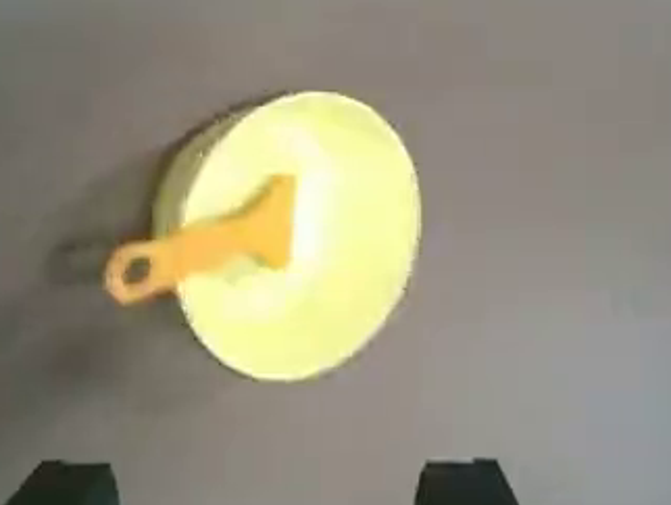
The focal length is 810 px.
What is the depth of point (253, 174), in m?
0.351
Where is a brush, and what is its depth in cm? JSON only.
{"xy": [201, 251], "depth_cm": 30.0}
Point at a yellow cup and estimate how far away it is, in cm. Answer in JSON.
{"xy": [301, 238], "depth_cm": 37.5}
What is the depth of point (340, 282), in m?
0.372
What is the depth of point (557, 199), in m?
0.493
